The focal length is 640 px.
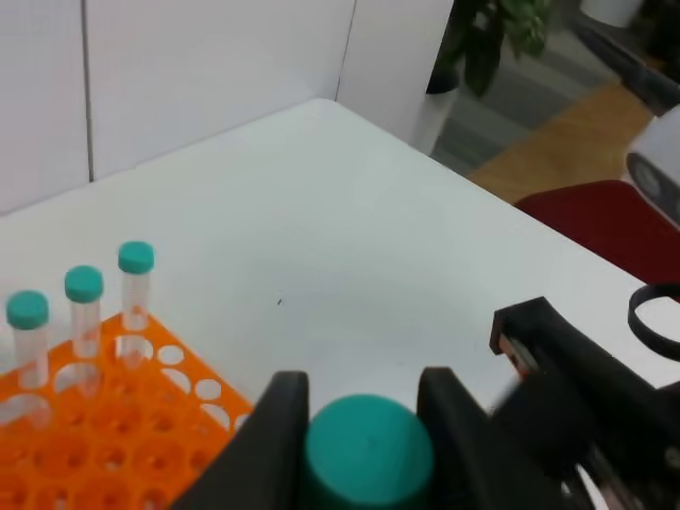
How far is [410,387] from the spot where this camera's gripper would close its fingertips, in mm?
366

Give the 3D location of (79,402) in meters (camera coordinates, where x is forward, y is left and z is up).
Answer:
(0.374, 0.154, -0.083)

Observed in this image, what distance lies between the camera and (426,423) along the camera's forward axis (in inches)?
4.28

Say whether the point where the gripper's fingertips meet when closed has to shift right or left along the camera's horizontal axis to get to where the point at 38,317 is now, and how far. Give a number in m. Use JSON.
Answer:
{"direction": "left", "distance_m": 0.159}

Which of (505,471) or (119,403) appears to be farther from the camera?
(119,403)

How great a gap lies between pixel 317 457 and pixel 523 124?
2562 millimetres

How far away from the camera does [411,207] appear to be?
67.7cm

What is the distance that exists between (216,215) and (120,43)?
0.16 metres

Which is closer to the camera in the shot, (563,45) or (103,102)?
(103,102)

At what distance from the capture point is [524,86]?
2.82m

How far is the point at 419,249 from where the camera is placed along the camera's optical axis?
2.043ft

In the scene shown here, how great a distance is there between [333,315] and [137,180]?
0.22m

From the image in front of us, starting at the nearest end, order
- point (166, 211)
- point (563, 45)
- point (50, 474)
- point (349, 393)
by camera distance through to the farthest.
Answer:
1. point (50, 474)
2. point (349, 393)
3. point (166, 211)
4. point (563, 45)

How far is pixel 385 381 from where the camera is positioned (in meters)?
0.48

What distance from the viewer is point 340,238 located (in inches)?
23.70

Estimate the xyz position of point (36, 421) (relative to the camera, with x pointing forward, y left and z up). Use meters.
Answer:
(0.361, 0.172, -0.090)

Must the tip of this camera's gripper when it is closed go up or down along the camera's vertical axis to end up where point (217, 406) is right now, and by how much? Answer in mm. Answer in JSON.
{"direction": "down", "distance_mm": 61}

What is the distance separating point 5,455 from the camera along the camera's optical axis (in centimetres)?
33.9

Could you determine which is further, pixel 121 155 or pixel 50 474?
pixel 121 155

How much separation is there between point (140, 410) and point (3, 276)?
168mm

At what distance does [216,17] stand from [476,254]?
0.33 metres

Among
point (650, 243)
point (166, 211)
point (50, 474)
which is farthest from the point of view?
point (650, 243)

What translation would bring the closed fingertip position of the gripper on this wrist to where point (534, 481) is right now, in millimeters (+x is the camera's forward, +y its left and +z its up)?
(-39, -21, 1)

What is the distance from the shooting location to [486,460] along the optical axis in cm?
8.9

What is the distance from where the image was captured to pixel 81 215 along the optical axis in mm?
533

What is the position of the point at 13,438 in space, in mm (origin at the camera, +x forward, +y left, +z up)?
(349, 179, -97)

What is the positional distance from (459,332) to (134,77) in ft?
1.13
